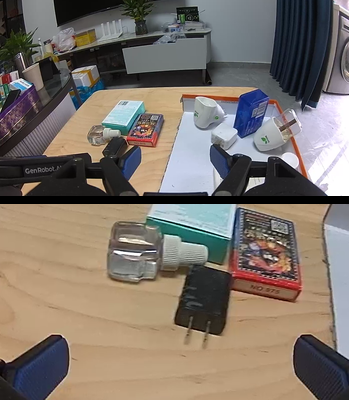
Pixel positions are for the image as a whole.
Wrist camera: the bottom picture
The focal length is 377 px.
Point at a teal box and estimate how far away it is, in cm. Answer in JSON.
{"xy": [197, 210], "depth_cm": 31.5}
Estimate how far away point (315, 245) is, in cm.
36.3
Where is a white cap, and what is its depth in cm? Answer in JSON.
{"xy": [191, 254], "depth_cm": 28.9}
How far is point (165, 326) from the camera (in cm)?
26.4
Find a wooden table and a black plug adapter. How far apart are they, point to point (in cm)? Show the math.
Wooden table: pixel (43, 233), depth ≈ 30.8 cm
Black plug adapter: pixel (203, 300), depth ≈ 25.9 cm
Gap in the image plane ≈ 14.3 cm
Depth gap = 30.8 - 25.9 = 4.9 cm
Distance = √(gap in the image plane² + depth gap²) = √(14.3² + 4.9²) = 15.1 cm
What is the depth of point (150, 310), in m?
0.272
